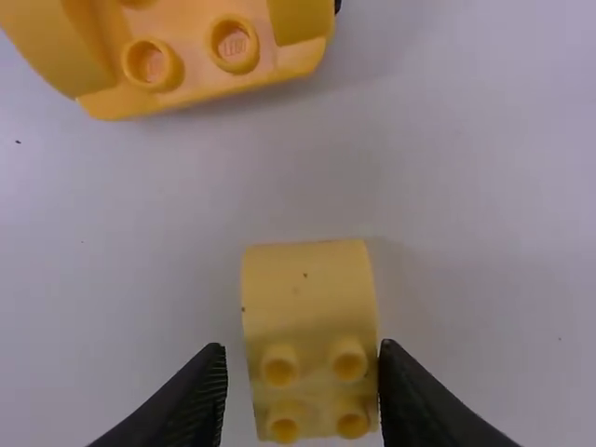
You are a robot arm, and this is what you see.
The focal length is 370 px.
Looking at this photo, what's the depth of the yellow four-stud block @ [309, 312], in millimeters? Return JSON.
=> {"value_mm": 84}
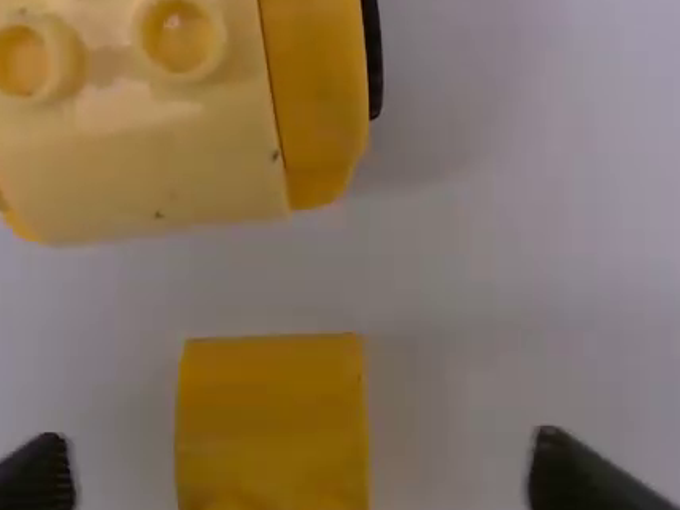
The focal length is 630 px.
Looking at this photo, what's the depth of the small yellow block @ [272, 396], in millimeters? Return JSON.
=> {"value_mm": 99}
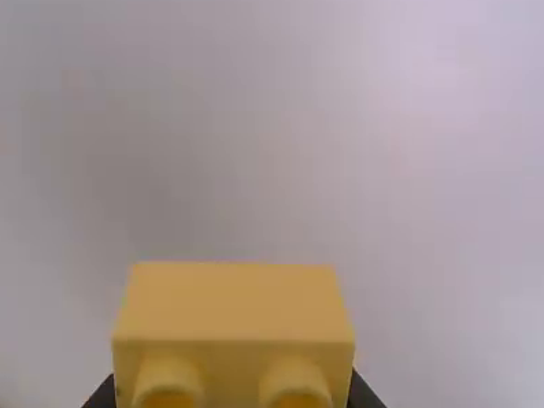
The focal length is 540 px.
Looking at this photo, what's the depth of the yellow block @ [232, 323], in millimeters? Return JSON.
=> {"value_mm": 76}
